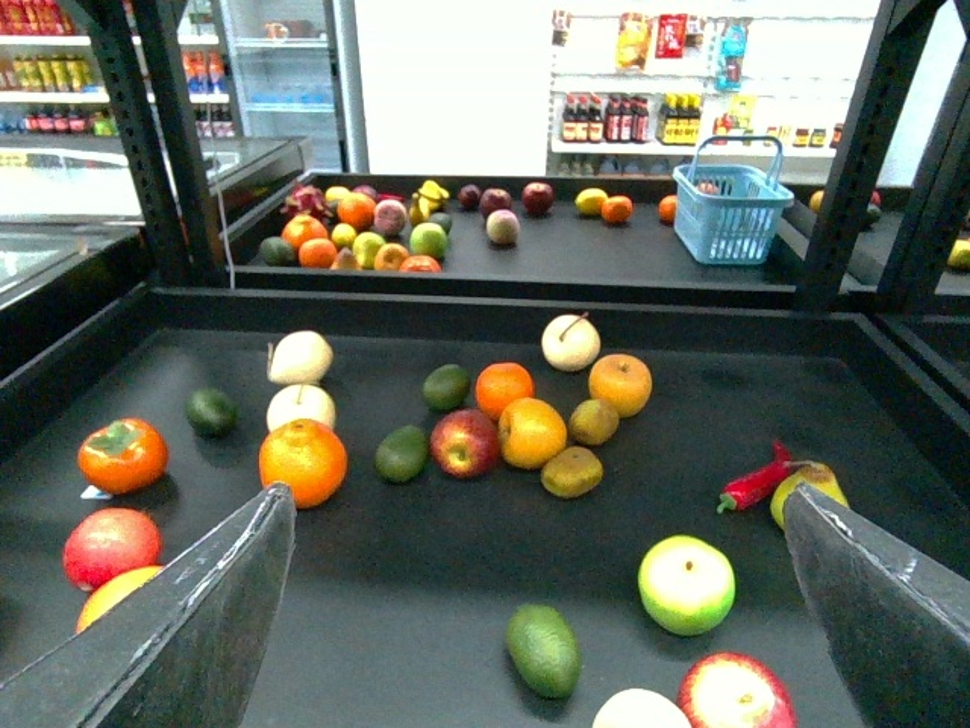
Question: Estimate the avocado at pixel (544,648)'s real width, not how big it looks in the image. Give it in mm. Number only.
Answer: 57

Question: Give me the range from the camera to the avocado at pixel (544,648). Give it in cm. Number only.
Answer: 49.2

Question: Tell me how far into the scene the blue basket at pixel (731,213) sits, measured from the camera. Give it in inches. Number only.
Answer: 52.1

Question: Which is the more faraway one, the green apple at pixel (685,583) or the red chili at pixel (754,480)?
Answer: red chili

